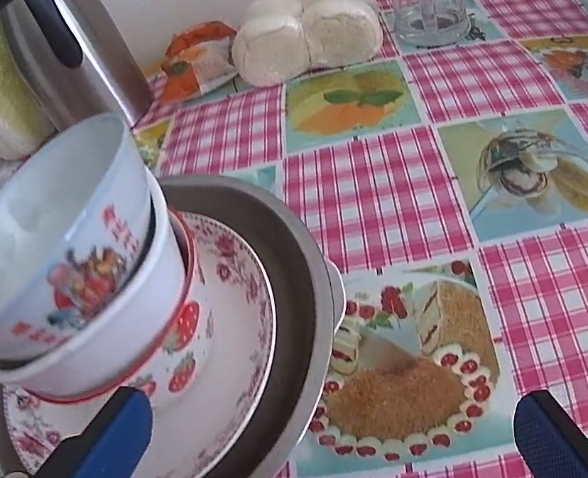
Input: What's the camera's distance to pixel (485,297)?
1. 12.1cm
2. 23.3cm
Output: 2
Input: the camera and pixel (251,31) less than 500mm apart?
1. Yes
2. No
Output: 1
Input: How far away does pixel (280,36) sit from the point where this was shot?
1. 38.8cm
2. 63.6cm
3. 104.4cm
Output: 1
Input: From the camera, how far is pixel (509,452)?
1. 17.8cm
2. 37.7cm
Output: 1
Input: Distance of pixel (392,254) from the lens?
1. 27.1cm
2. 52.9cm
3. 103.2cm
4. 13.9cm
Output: 1
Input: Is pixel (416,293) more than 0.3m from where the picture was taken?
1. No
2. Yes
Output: 1
